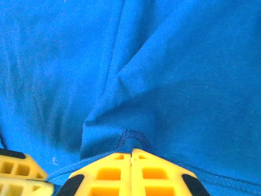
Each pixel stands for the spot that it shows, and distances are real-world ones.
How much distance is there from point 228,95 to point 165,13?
7.9 centimetres

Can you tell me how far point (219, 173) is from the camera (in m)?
0.116

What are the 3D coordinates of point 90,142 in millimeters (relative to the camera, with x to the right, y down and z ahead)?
(-33, 37, 128)

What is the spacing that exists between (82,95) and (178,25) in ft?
0.385

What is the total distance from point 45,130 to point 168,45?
0.183 meters

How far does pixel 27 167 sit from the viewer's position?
0.139 meters

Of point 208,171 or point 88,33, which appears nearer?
point 208,171

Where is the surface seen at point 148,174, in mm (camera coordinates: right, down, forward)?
(7, 35, 71)

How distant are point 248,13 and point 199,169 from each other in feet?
0.379

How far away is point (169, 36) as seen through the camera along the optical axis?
0.118m

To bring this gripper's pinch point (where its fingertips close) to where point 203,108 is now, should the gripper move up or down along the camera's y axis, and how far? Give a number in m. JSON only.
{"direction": "up", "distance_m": 0.026}

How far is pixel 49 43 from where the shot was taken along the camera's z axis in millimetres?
192

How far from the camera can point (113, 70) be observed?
14.1 cm

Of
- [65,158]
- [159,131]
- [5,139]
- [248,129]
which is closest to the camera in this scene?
[248,129]

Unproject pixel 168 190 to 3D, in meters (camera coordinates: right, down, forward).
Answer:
(0.013, 0.035, 0.058)

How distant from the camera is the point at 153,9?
0.128 m

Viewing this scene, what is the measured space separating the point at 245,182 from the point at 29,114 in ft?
0.816

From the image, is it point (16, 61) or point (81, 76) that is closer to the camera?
point (81, 76)

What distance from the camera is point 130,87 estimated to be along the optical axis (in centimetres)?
13.1

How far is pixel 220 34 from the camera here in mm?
112

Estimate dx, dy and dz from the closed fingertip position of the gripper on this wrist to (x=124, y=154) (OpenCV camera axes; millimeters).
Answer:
(-4, -5, -12)

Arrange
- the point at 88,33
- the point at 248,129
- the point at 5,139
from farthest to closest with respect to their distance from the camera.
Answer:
the point at 5,139 > the point at 88,33 > the point at 248,129

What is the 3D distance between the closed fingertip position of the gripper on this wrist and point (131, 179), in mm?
33

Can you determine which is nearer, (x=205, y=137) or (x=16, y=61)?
(x=205, y=137)

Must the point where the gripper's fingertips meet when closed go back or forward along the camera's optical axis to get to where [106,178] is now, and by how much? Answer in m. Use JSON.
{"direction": "back", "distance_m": 0.021}

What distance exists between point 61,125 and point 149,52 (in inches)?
5.40

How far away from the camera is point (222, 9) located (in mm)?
110
